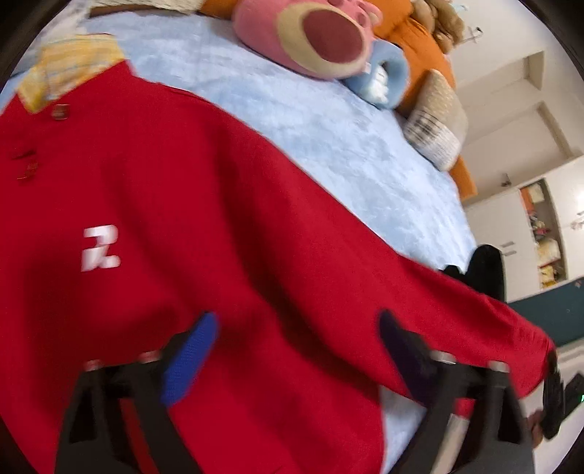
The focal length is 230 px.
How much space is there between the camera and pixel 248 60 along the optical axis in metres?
0.269

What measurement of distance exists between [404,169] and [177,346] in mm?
572

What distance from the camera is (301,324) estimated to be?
0.513ft

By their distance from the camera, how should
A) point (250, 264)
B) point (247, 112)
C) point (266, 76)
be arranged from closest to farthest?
1. point (250, 264)
2. point (247, 112)
3. point (266, 76)

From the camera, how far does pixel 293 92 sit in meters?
0.303

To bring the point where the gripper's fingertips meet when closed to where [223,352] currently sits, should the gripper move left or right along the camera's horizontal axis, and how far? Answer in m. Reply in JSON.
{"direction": "left", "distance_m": 0.045}

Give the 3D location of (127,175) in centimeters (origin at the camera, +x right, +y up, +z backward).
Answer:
(-11.1, 5.0, -11.3)

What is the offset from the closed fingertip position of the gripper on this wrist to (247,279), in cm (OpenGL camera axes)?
(-3.1, 1.6, -1.6)

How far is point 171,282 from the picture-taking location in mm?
121

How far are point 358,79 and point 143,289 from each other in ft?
2.205

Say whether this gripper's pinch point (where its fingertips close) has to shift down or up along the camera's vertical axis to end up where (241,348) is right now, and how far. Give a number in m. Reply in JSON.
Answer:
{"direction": "down", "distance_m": 0.028}

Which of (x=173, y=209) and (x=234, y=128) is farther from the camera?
(x=234, y=128)

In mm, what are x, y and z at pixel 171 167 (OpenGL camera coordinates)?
(-85, 58, -132)

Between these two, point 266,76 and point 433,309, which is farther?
point 266,76

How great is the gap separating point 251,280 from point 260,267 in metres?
0.011

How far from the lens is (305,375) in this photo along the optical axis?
0.476ft

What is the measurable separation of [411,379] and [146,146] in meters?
0.205

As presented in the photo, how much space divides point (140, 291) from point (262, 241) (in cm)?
8.6

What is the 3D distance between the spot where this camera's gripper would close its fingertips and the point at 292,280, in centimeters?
2.1

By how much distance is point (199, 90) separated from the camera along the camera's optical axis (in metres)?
0.191

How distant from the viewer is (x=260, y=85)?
0.259 meters

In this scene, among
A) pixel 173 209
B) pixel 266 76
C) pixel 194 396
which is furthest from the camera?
pixel 266 76

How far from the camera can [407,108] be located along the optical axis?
72.8 centimetres

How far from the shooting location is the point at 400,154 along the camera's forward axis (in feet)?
1.718

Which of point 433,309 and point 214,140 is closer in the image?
point 214,140

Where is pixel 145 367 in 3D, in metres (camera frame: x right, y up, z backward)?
(-0.052, -0.041, -0.058)

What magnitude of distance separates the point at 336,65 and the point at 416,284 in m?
0.456
